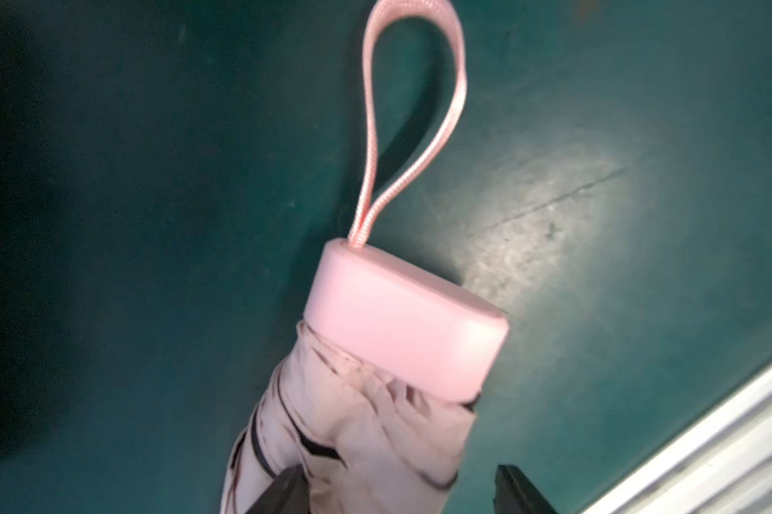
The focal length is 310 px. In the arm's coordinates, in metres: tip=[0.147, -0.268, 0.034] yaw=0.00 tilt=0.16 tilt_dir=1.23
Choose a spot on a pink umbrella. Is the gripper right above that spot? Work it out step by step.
Pink umbrella: pixel (371, 428)
Going straight down, the gripper lands at: (402, 473)
Offset right in the picture ~ -0.009 m
Offset up in the picture ~ 0.018 m
Picture right, in the arm's axes = (cos(yaw), sin(yaw)) = (cos(0.00), sin(0.00)) = (1.000, 0.000)
Picture up, in the arm's axes = (-sin(yaw), cos(yaw)) = (0.000, 1.000)
Move = offset right * picture right + offset up * picture up = -0.009 * (1.000, 0.000) + 0.018 * (0.000, 1.000) = (-0.009, 0.018) m
Target = tip + move = (0.147, -0.268) + (-0.009, 0.018) = (0.138, -0.250) m
Distance to move = sqrt((-0.009)**2 + 0.018**2) = 0.02012 m
Lined up (within 0.02 m)? 0.02012 >= 0.02, so no
